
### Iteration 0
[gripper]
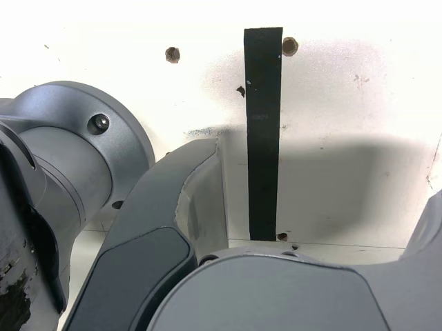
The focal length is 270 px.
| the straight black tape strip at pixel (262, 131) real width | 2.0 cm |

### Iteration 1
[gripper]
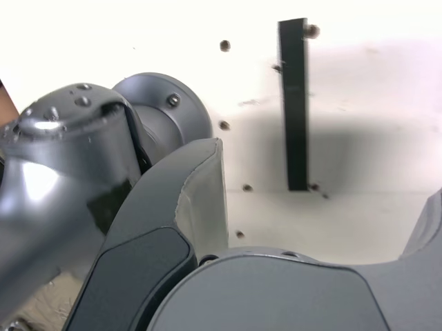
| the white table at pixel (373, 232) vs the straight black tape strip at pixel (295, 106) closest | The straight black tape strip |
